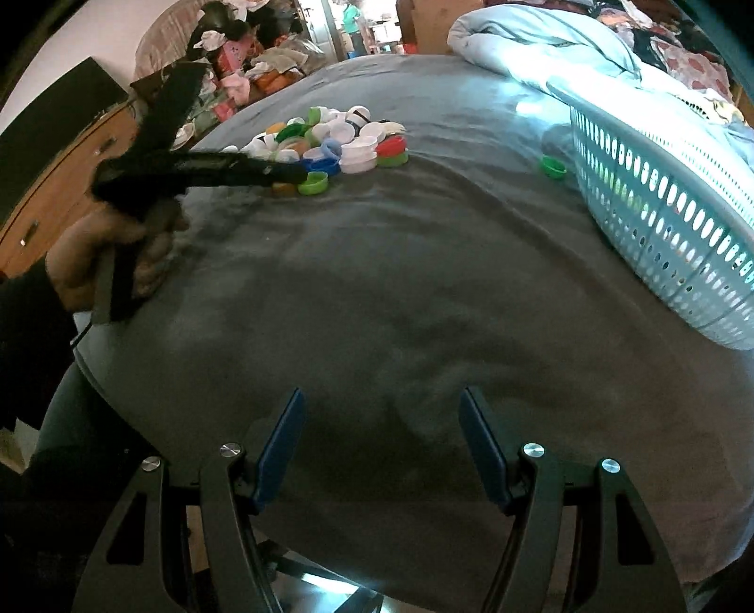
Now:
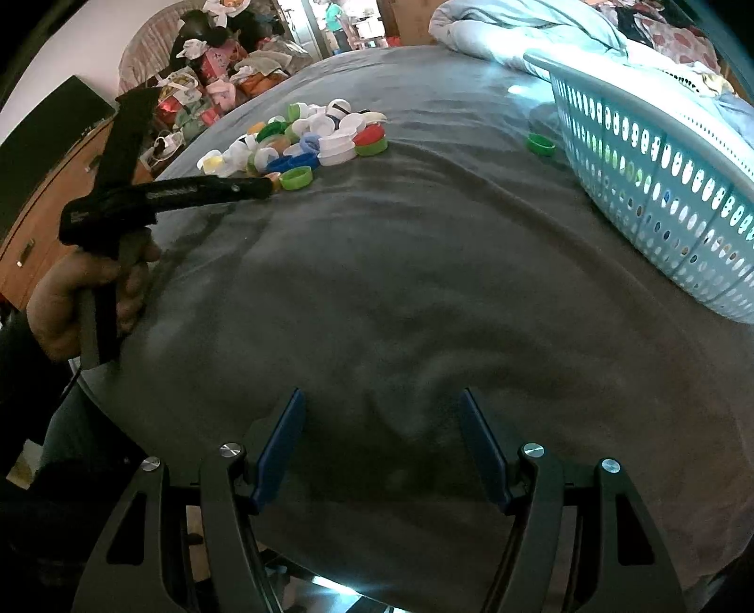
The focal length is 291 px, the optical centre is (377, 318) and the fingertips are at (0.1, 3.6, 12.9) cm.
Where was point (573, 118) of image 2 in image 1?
[588, 149]
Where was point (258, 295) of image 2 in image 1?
[279, 296]
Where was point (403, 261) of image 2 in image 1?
[423, 275]
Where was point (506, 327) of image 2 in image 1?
[514, 342]
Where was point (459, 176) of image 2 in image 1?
[476, 195]
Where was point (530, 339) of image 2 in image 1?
[535, 354]
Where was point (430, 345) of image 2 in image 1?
[443, 355]
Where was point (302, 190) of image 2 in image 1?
[320, 196]
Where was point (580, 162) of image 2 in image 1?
[591, 190]
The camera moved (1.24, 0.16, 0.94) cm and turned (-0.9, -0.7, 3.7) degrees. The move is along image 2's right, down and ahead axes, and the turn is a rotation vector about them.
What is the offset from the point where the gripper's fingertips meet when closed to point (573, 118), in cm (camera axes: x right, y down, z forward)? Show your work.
Match in image 1: (588, 149)
Lens distortion: too large to triangulate
Depth by eye ≈ 12.3 cm
Right of the camera ≈ 12.9 cm
Down from the camera ≈ -13.2 cm
Offset = (right, down, depth) - fingertips = (12.9, -13.2, 12.3) - (0.1, 3.6, 12.9) = (12.8, -16.8, -0.6) cm
Between the fingers? no
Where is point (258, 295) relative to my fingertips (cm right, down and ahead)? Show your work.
Match in image 1: (279, 296)
Lens distortion: too large to triangulate
Depth by eye ≈ 16.9 cm
Right of the camera ≈ -7.4 cm
Down from the camera ≈ -1.4 cm
Offset = (right, down, depth) - fingertips = (-7.4, -1.4, 16.9) - (0.1, 3.6, 12.9) = (-7.5, -5.0, 4.0) cm
Between the fingers? no
